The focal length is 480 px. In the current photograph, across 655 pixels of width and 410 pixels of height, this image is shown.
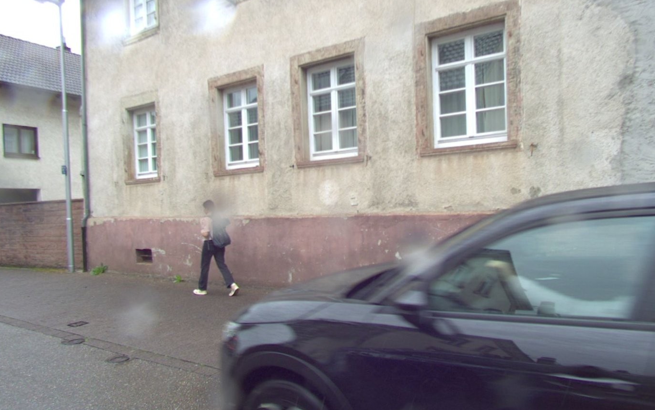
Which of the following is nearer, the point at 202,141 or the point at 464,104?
the point at 464,104

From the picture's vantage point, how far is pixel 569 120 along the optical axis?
523 centimetres

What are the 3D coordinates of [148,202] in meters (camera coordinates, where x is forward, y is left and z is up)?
(9.91, 3.68, 0.06)

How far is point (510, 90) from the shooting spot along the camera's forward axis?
5896 mm

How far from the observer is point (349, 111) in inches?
310

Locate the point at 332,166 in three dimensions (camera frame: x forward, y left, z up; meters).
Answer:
(7.18, -0.07, 0.56)

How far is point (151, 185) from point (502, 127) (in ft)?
22.7

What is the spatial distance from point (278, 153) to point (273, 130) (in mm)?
379

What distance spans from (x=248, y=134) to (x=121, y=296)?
344 centimetres

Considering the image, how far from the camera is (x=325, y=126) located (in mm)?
8054

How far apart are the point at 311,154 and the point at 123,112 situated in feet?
16.6

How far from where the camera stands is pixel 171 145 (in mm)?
9411

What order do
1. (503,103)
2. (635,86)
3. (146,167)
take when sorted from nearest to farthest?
1. (635,86)
2. (503,103)
3. (146,167)

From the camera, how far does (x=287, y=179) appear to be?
303 inches

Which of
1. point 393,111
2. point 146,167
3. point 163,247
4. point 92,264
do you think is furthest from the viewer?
point 92,264

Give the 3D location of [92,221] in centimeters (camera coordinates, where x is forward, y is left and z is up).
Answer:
(1112, 541, -38)

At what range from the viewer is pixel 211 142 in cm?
877

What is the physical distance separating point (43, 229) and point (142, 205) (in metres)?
4.16

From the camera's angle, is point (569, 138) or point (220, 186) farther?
point (220, 186)

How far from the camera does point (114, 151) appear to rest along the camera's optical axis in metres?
10.6

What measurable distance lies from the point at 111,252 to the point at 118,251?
29cm

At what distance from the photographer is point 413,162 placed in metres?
6.39

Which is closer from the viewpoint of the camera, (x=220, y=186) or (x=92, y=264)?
(x=220, y=186)
